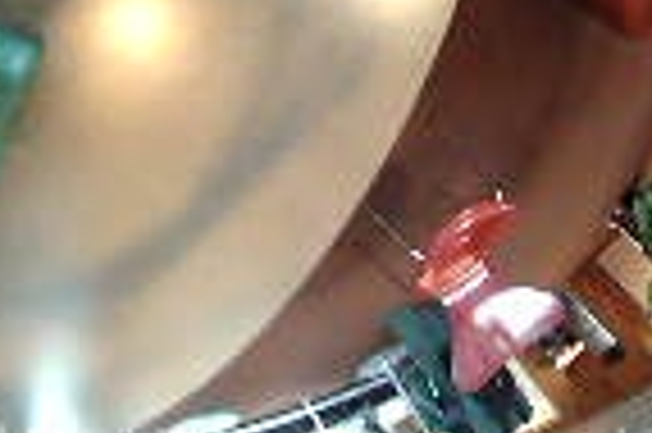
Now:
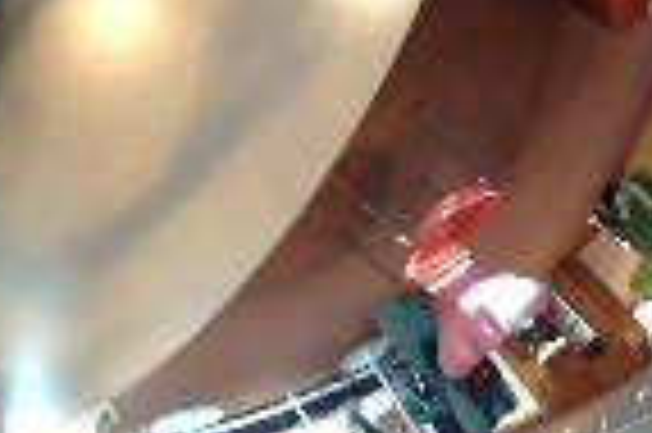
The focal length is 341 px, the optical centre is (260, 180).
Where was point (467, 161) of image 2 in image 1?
[482, 171]
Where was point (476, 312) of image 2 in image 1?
[489, 325]
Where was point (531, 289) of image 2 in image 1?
[545, 302]
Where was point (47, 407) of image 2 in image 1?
[73, 430]
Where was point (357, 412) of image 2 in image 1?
[373, 420]
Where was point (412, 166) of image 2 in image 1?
[427, 176]
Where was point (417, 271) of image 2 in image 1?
[431, 283]
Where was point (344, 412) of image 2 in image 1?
[359, 419]
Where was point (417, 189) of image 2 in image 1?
[431, 199]
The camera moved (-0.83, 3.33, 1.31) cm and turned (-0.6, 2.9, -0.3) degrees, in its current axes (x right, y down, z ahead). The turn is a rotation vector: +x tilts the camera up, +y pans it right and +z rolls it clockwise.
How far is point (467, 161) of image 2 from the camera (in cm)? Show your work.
Match in image 1: (482, 171)
Lens distortion: too large to triangulate
Depth by eye ≈ 156.3 cm
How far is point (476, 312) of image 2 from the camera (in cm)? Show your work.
Match in image 1: (489, 325)
Lens distortion: too large to triangulate
Depth by eye ≈ 100.9 cm
